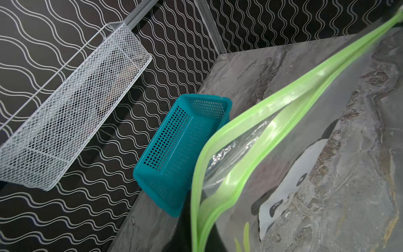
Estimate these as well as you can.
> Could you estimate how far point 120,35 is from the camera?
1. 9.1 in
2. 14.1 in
2
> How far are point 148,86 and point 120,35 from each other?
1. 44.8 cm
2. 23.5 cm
2
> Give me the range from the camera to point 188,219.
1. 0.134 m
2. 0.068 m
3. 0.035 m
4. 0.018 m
2
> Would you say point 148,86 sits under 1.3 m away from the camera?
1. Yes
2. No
1
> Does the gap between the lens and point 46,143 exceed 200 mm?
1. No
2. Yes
2
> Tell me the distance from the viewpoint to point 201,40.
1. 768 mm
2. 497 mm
1
